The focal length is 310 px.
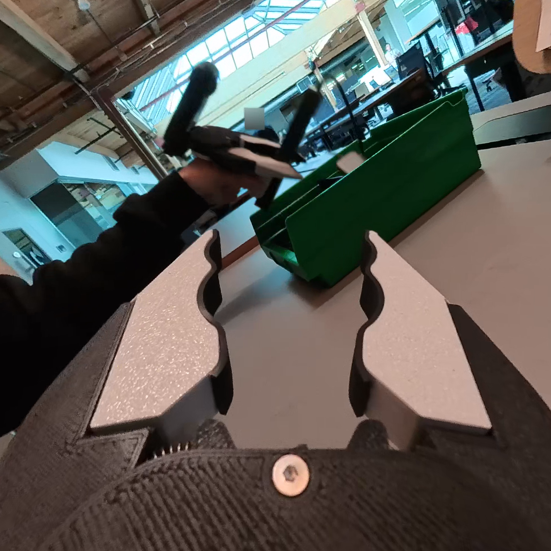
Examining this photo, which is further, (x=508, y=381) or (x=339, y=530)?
(x=508, y=381)

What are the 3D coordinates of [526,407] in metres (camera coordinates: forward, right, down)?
(0.062, 0.051, 0.027)

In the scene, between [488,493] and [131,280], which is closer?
[488,493]

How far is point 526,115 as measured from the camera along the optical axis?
1.454 ft

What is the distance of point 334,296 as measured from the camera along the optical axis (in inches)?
13.81

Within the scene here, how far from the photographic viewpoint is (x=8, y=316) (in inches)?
16.80

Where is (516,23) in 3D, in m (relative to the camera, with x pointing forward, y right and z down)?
(0.277, 0.235, -0.246)

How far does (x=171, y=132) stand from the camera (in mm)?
400

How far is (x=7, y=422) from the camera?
0.414 metres

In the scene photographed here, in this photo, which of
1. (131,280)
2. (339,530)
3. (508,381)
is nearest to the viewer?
(339,530)

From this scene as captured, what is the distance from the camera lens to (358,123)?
3384mm

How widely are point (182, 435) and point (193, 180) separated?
1.319ft

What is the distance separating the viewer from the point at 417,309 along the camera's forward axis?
8.6cm

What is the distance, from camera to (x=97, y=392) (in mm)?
69

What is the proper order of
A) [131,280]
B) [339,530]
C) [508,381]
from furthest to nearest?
[131,280]
[508,381]
[339,530]

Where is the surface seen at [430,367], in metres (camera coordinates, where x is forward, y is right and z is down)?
(0.071, 0.036, 0.021)

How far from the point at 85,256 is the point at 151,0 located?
5381mm

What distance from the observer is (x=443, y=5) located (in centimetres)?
227.4

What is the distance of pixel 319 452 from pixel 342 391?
7.50 inches

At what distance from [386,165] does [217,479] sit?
1.176 ft

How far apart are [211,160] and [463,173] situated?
33.2 cm

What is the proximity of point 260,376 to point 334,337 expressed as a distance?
0.084 m
